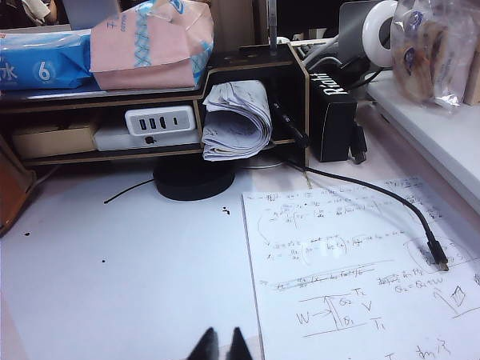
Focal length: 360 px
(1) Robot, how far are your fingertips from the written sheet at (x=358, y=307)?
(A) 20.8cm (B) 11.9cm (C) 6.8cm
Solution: (A) 20.8cm
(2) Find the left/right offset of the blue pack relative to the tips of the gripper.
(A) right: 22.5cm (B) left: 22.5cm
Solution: (B) left: 22.5cm
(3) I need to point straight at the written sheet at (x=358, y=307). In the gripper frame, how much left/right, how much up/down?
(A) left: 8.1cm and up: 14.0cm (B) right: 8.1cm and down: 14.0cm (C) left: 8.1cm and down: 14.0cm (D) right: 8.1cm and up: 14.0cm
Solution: (B) right: 8.1cm and down: 14.0cm
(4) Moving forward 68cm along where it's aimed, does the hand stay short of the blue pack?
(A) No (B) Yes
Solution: (A) No
